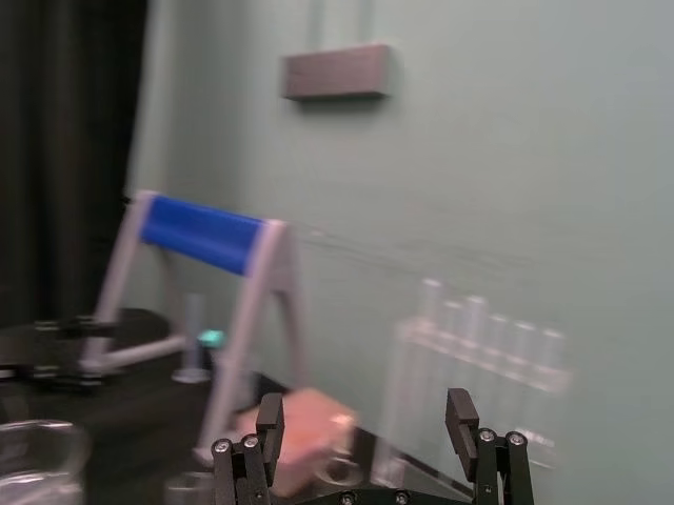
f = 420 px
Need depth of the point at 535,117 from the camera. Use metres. ~0.639m
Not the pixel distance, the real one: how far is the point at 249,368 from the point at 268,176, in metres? ~0.578m
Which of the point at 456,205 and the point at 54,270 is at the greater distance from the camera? The point at 54,270
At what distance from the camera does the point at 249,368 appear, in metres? ~0.570m
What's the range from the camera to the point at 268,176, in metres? ~1.023m
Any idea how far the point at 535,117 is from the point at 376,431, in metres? ~0.677m
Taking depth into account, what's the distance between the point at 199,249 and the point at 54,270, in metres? ~0.590m
